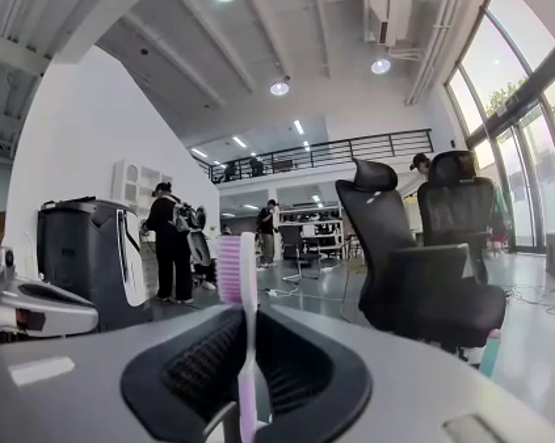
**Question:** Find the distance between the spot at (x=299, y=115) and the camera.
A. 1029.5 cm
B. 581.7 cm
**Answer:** B

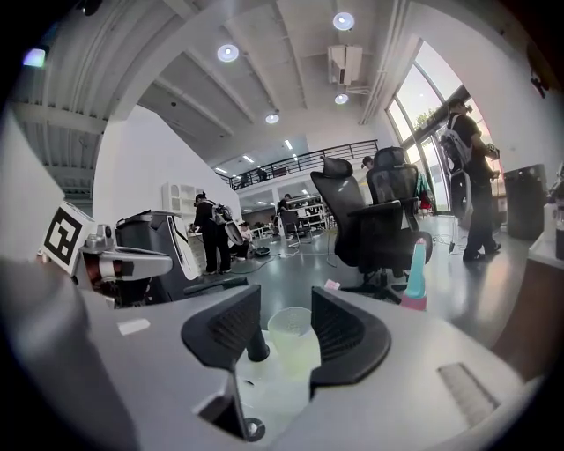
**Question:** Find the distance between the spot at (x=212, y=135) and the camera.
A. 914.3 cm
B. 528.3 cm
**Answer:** B

